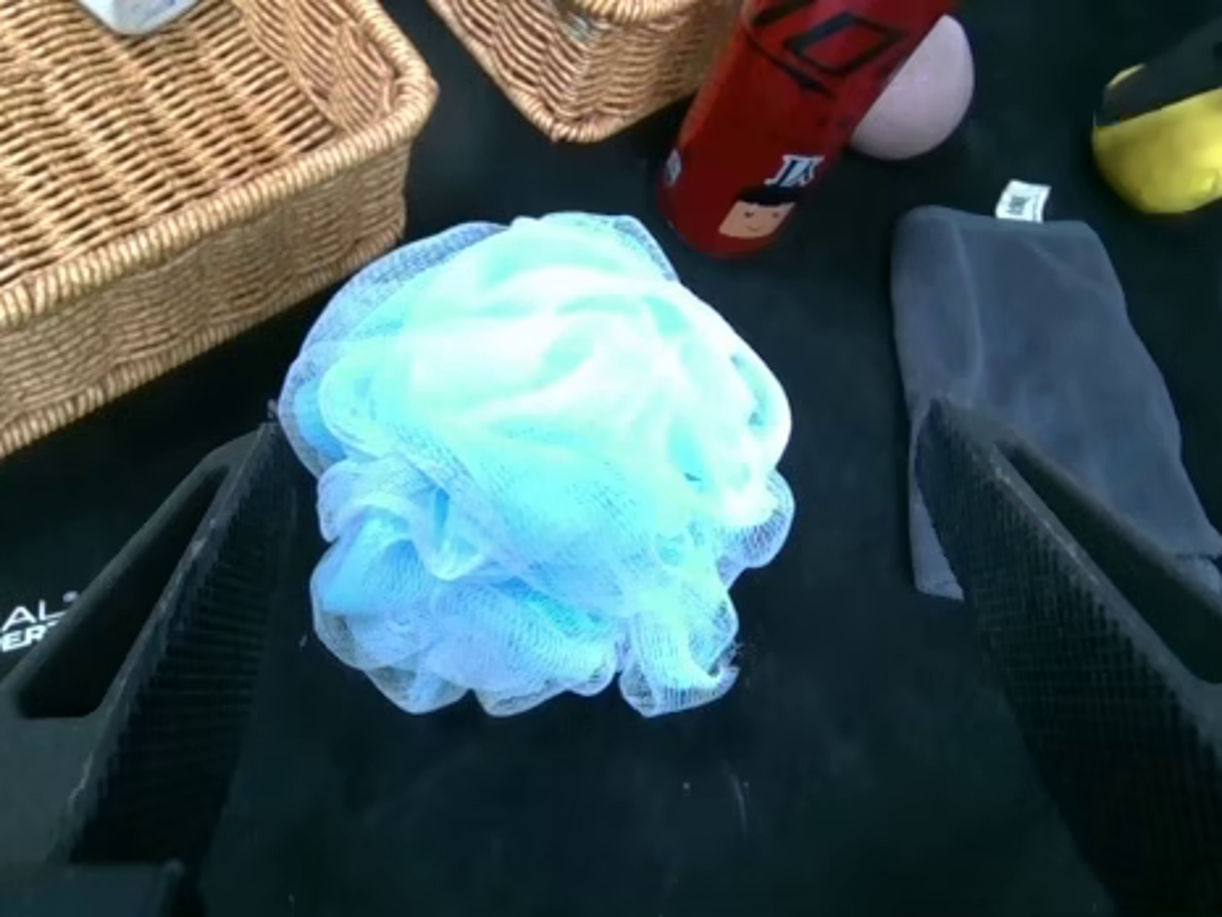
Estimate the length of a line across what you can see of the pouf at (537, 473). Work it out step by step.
True size ≈ 12.9 cm
Edge pixels: (537, 219), (537, 705)
Size in pixels = 705 − 219 = 486 px
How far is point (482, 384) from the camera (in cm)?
20.0
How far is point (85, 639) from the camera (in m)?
0.083
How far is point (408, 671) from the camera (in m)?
0.235
